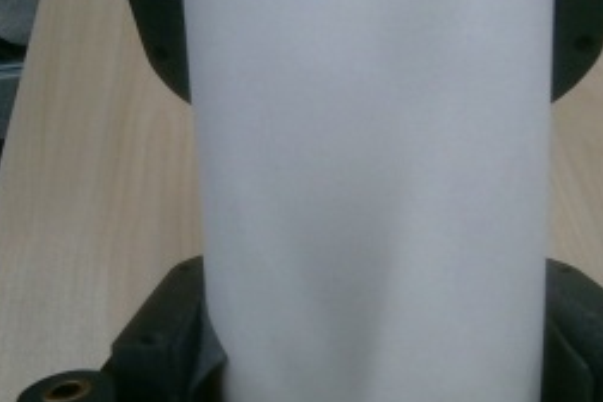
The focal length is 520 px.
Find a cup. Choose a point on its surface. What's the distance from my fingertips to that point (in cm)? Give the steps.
Where the fingertips would meet: pixel (363, 294), depth: about 11.2 cm
Cup: pixel (374, 242), depth: about 5.2 cm
Ahead = object depth - fingertip depth = 5.2 - 11.2 = -6.0 cm
Right of the fingertips: about -0.4 cm
Down from the fingertips: about -1.0 cm
Distance = sqrt(ahead^2 + right^2 + down^2) = sqrt((-6.0)^2 + (-0.4)^2 + (-1.0)^2) = 6.1 cm
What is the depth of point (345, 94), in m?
0.049
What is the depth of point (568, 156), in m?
0.210
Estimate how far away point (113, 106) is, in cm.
22.8
